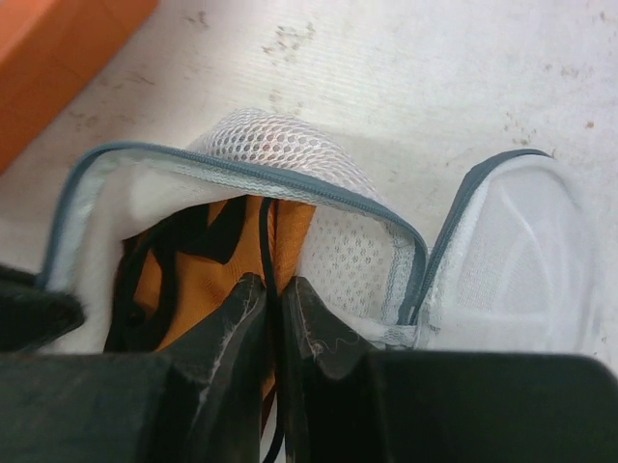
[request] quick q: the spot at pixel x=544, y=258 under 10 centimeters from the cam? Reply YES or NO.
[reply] NO
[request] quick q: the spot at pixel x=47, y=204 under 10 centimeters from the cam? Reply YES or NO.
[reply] NO
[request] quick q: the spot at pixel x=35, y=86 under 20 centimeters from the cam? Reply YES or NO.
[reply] NO
